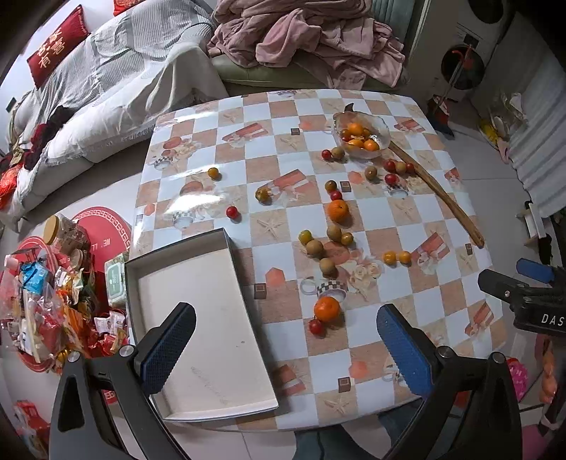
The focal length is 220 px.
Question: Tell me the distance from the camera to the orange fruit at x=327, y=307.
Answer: Around 29.6 cm

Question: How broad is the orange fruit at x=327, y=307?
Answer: Around 3.8 cm

